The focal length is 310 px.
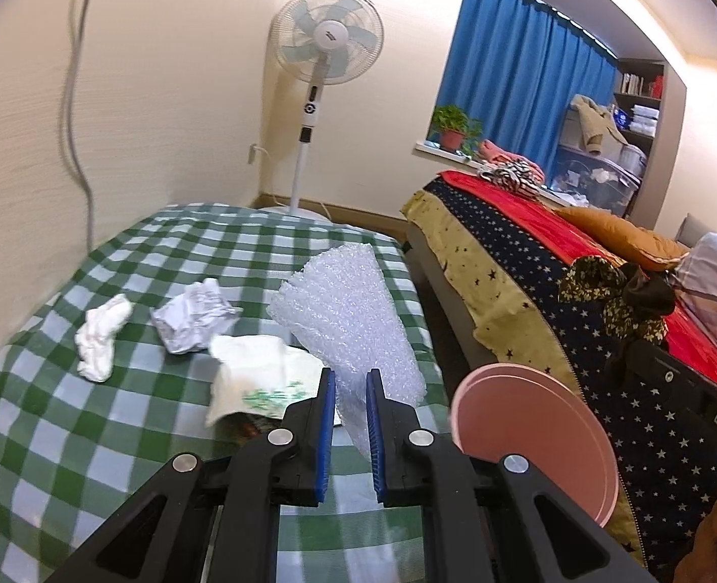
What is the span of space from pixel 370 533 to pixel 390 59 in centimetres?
165.8

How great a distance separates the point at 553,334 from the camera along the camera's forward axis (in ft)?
1.375

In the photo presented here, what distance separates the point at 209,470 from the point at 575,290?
0.201 m

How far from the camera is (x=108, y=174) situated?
321 millimetres

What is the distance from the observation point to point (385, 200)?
161.6 cm

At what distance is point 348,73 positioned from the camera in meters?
1.038

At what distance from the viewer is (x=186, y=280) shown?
34.8 centimetres

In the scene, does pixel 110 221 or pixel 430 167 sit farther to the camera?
pixel 430 167

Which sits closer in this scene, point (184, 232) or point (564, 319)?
point (564, 319)

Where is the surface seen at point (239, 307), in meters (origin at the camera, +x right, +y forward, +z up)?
(-0.125, 0.309, -0.016)

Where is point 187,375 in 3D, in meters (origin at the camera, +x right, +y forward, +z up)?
(-0.151, 0.237, -0.073)

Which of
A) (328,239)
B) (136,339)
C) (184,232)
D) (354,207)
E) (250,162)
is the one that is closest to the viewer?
(136,339)

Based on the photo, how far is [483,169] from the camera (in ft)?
3.198

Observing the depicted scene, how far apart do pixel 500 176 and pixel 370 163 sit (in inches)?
30.03

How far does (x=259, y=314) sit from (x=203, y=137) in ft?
1.952

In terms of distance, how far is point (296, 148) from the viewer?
1.417m

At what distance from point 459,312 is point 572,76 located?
2581mm

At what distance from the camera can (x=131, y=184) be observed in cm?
39.4

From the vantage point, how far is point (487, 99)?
1853 millimetres

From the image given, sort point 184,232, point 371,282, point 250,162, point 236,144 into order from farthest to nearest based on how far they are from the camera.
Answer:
point 250,162 > point 236,144 > point 184,232 > point 371,282

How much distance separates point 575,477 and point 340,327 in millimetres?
414

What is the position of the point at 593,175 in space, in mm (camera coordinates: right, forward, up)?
(1722, 1686, 862)

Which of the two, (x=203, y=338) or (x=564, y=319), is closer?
(x=203, y=338)
